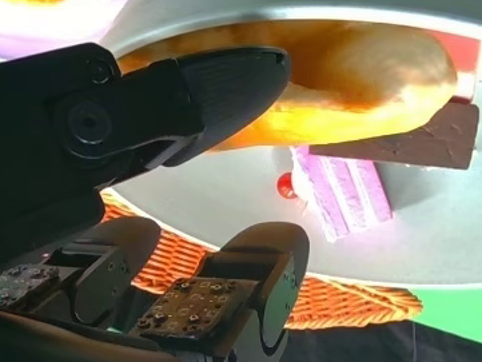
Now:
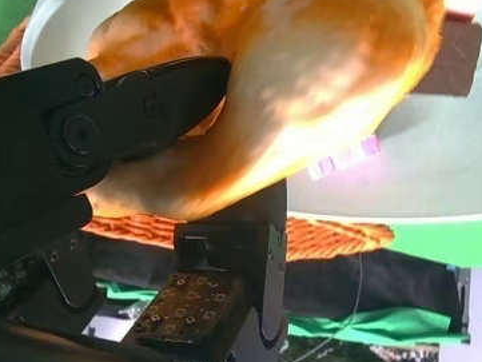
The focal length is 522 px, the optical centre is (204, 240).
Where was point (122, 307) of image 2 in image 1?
out of view
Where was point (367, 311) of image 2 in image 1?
out of view
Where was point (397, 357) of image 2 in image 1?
out of view
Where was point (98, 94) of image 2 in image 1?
on the gripper
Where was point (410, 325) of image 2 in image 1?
out of view
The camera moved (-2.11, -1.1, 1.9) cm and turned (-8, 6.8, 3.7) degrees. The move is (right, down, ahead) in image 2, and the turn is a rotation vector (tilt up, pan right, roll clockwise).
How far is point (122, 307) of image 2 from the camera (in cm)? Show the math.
Same point in image 1: out of view, so can't triangulate
Depth ≈ 113.0 cm
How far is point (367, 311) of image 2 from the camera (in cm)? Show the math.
Same point in image 1: out of view, so can't triangulate
Depth ≈ 105.2 cm
